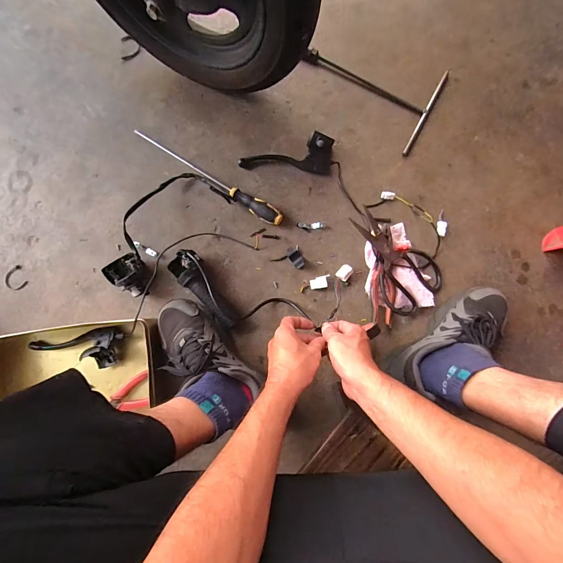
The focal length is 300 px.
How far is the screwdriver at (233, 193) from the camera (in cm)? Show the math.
Edges: (138, 130), (279, 225)
Real size across the line of sight ≈ 33.4 cm
Apparent size = √((279 − 138)² + (225 − 130)²) = 170 px
Depth = focal length × real size / apparent size = 300 × 33.4 / 170 = 58.9 cm
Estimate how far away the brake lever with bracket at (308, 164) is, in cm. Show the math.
Edges: (238, 160), (330, 168)
Real size across the line of sight ≈ 17.9 cm
Apparent size = √((330 − 238)² + (168 − 160)²) = 92 px
Depth = focal length × real size / apparent size = 300 × 17.9 / 92 = 58.4 cm
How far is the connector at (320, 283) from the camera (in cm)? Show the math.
Edges: (309, 285), (327, 281)
Real size across the line of sight ≈ 3.6 cm
Apparent size = √((327 − 309)² + (285 − 281)²) = 18 px
Depth = focal length × real size / apparent size = 300 × 3.6 / 18 = 60.0 cm
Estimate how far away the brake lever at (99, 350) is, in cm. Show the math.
Edges: (29, 348), (123, 329)
Real size across the line of sight ≈ 17.4 cm
Apparent size = √((123 − 29)² + (348 − 329)²) = 96 px
Depth = focal length × real size / apparent size = 300 × 17.4 / 96 = 54.4 cm
